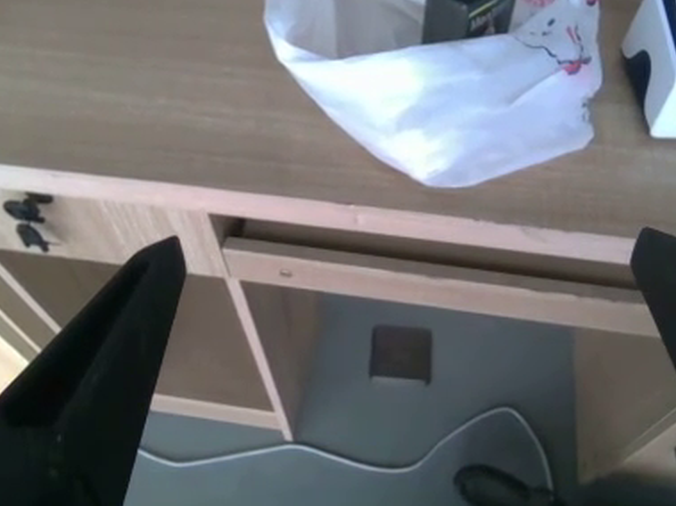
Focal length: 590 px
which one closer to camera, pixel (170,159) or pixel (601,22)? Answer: pixel (170,159)
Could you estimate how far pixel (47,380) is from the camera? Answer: 91mm
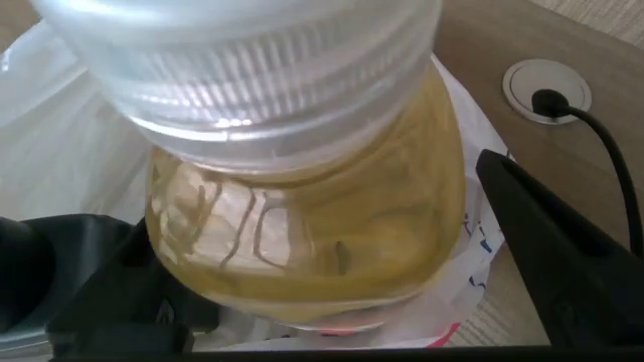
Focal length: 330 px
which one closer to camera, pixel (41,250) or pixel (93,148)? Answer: pixel (41,250)
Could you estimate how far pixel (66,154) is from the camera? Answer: 183mm
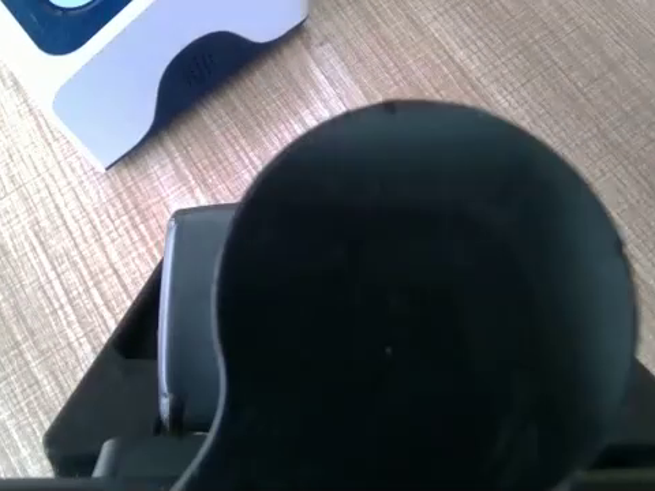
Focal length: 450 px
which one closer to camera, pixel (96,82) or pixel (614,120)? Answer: pixel (96,82)
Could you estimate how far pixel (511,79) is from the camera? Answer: 187mm
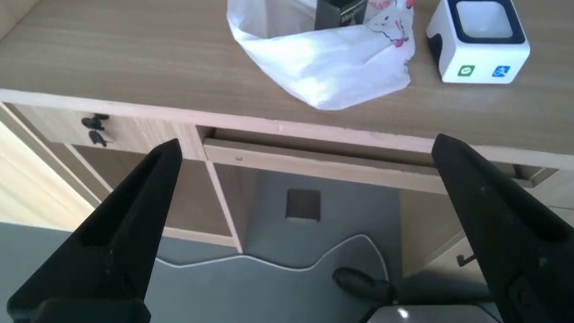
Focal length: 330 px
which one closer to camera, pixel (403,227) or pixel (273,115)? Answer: pixel (273,115)
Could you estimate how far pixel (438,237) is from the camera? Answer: 772mm
